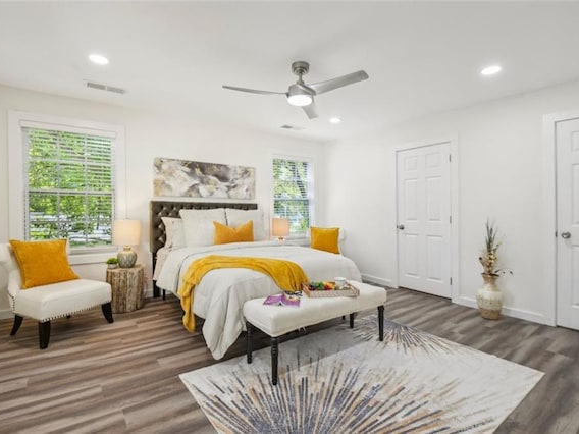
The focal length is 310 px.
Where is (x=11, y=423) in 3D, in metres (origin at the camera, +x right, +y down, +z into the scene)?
(-1.60, 1.19, 1.77)

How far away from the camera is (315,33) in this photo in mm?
2387

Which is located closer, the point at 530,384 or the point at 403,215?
the point at 530,384

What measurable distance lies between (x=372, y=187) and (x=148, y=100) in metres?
3.61

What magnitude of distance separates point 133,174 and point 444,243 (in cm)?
442

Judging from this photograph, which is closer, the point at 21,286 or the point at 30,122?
the point at 21,286

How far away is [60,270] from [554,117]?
5.43 meters

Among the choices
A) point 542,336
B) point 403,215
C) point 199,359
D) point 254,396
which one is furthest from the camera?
point 403,215

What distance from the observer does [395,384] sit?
219cm

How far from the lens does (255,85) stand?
333 centimetres

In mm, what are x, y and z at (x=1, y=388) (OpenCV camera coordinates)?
(-1984, 1182, 2109)

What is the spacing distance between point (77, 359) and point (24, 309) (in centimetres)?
76

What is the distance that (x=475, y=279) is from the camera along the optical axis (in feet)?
13.1

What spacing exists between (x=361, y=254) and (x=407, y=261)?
0.87 metres

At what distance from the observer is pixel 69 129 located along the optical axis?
380 cm

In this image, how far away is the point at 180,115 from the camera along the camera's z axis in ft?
14.7

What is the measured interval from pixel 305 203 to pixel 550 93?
3.84 meters

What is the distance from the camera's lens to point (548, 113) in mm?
3370

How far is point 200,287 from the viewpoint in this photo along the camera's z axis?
110 inches

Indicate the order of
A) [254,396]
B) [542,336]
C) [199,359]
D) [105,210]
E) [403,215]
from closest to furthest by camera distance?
1. [254,396]
2. [199,359]
3. [542,336]
4. [105,210]
5. [403,215]

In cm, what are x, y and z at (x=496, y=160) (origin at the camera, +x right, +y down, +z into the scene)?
(252, -69, 378)

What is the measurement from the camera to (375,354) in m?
2.63

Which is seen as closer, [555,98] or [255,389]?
[255,389]
